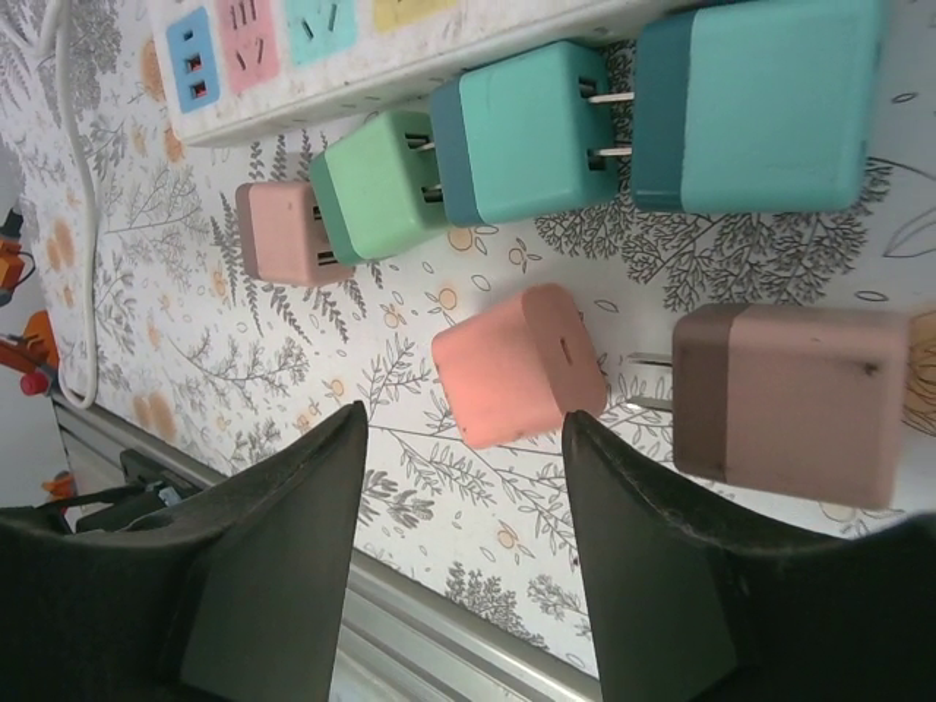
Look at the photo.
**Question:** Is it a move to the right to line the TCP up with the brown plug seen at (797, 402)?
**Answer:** yes

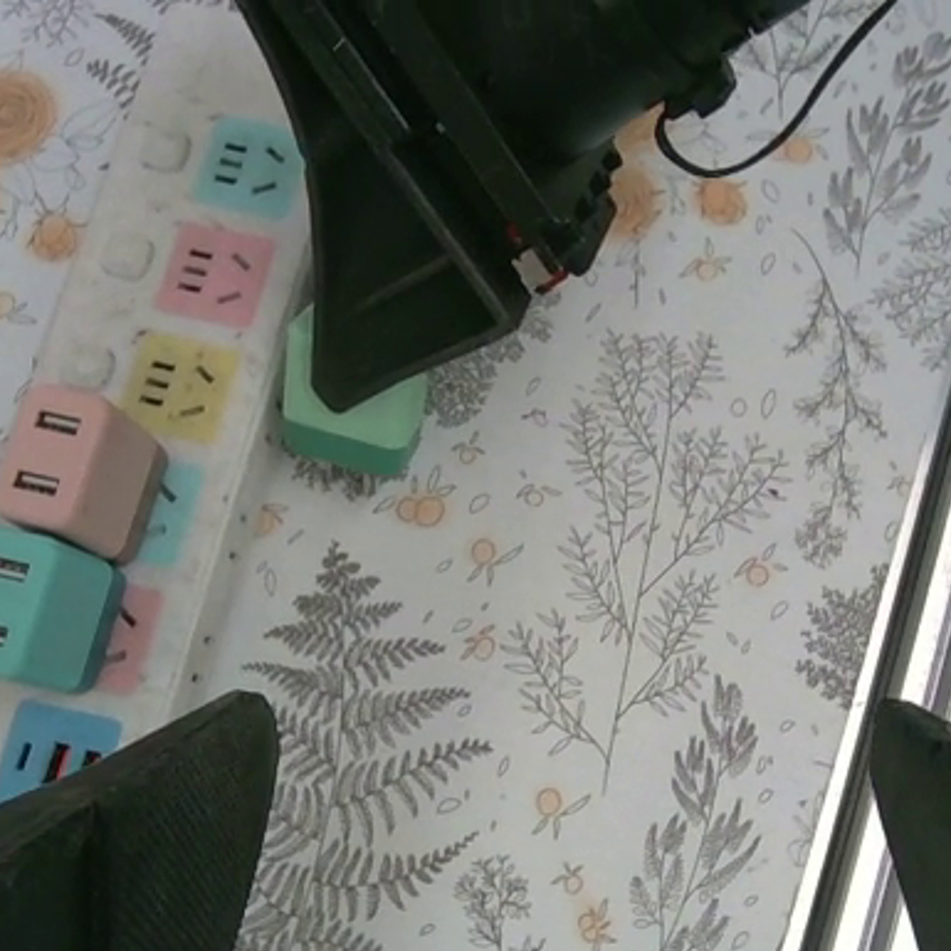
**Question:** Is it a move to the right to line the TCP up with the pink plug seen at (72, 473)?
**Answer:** no

